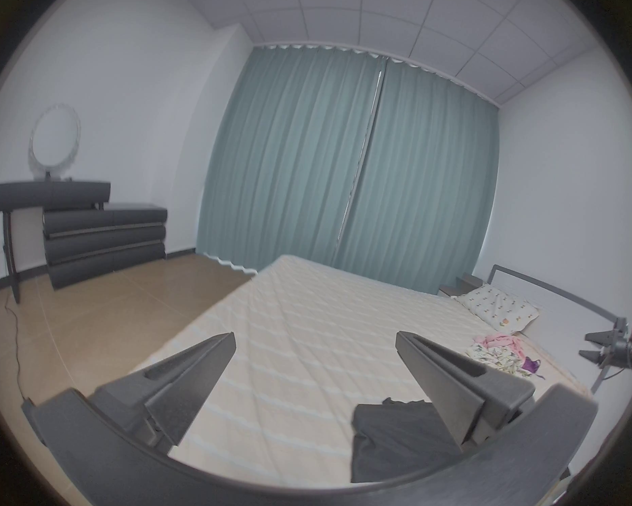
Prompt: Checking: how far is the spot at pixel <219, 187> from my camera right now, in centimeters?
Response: 180

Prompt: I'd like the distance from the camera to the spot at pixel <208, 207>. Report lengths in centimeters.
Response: 186

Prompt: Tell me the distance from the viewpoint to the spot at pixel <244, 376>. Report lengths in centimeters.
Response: 34

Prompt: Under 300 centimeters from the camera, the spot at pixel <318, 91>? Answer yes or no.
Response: Yes.

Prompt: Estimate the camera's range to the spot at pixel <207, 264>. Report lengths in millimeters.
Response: 1817

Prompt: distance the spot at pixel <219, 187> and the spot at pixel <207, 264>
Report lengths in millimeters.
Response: 907

